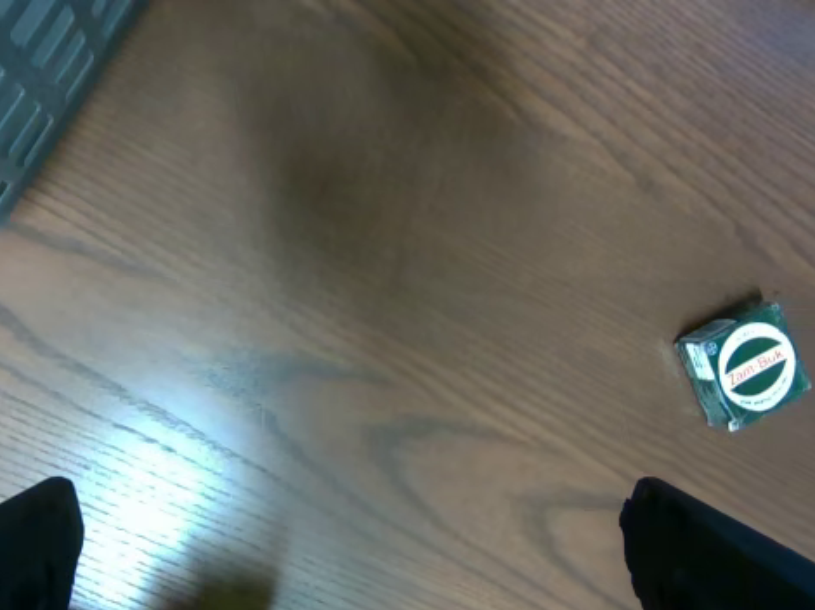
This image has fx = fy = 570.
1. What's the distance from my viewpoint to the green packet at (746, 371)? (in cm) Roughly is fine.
around 35 centimeters
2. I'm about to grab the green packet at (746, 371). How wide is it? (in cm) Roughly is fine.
around 7 centimeters
